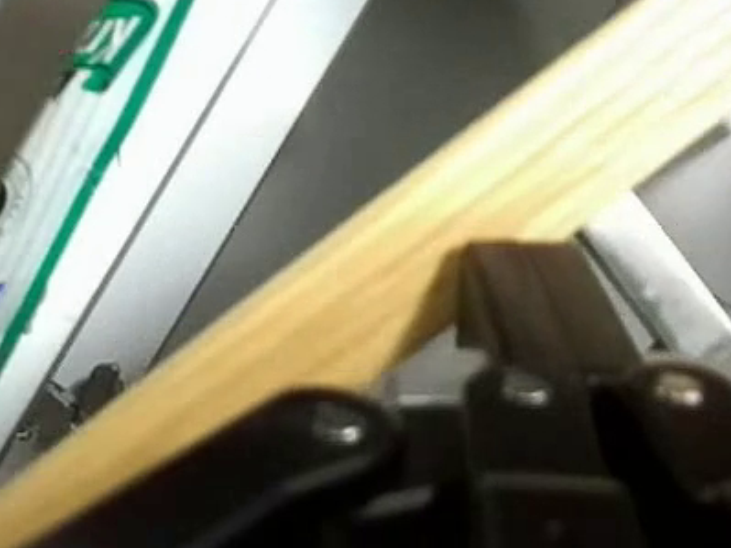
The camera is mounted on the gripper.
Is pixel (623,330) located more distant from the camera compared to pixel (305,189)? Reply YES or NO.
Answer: NO
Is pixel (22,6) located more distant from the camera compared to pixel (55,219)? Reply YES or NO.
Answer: NO
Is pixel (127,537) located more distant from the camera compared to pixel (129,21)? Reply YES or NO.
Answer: NO
